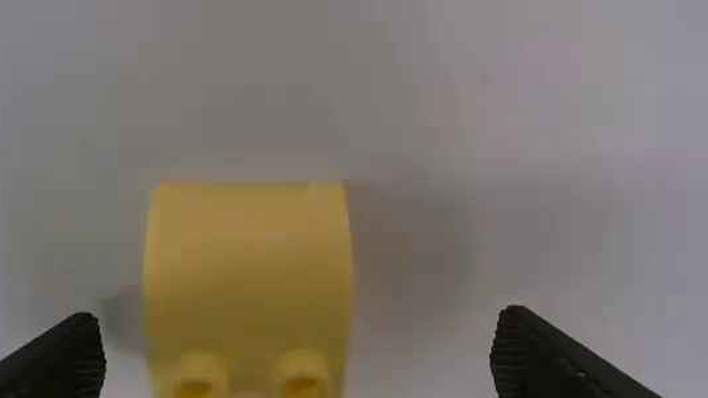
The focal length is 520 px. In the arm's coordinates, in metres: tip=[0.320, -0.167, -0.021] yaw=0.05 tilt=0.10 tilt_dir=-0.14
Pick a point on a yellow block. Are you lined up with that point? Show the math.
Yellow block: pixel (248, 268)
Going straight down, the gripper lands at: (300, 339)
Offset right in the image: about -0.009 m
Offset up in the image: about 0.022 m
Image right, in the arm's axes = (cos(yaw), sin(yaw)) = (cos(0.05), sin(0.05)) = (0.999, 0.050)
Image up, in the arm's axes = (-sin(yaw), cos(yaw)) = (-0.050, 0.999)
Move = offset right * image right + offset up * image up = -0.009 * (0.999, 0.050) + 0.022 * (-0.050, 0.999) = (-0.010, 0.022) m
New position = tip + move = (0.320, -0.167) + (-0.010, 0.022) = (0.310, -0.145) m
Distance to move = sqrt((-0.010)^2 + 0.022^2) = 0.024 m
Lined up (within 0.02 m)? 0.024 >= 0.02, so no
